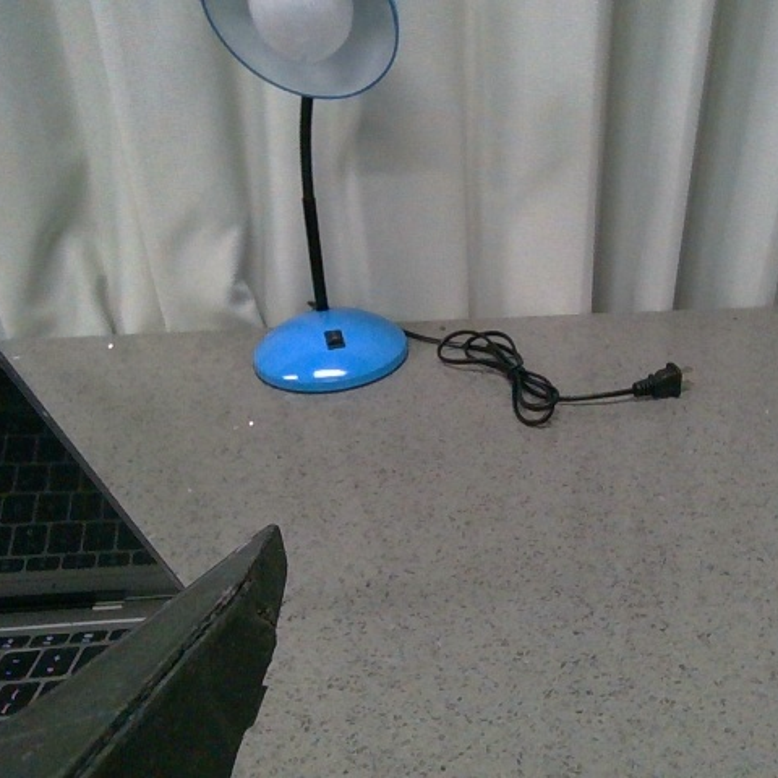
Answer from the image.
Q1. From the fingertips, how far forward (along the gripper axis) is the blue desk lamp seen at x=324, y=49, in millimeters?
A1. 376 millimeters

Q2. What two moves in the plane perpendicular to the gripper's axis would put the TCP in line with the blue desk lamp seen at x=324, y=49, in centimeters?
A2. left: 10.8 centimeters, up: 5.7 centimeters

